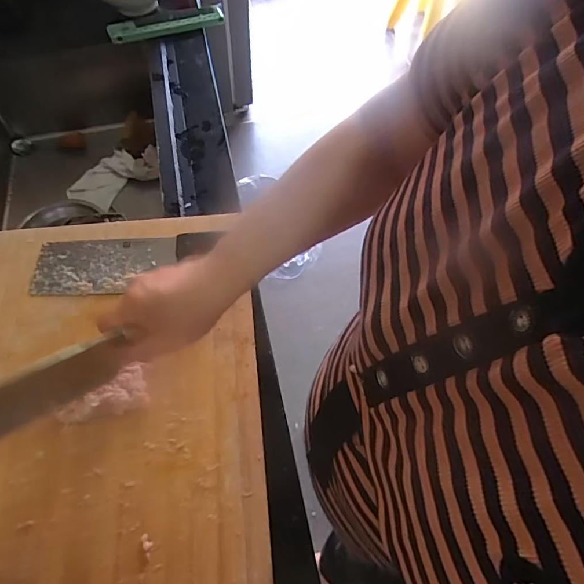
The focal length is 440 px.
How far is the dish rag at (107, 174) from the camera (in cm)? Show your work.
Opposite edges: (69, 199), (154, 145)
True size ≈ 19.8 cm
Size in the image = sqrt((154 - 69)^2 + (199 - 145)^2) = 101 px
Depth = focal length * true size / size in the image = 440 * 19.8 / 101 = 86.3 cm
